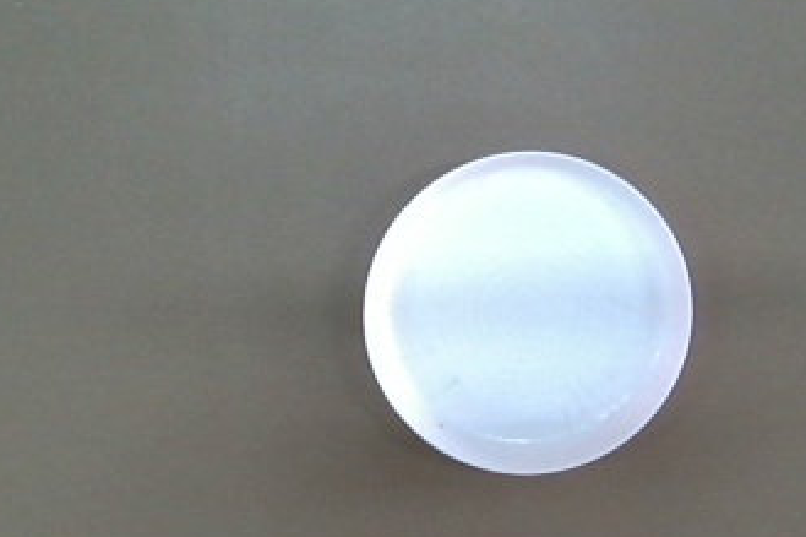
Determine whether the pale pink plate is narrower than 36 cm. Yes
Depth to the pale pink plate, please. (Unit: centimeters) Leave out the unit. 54.5
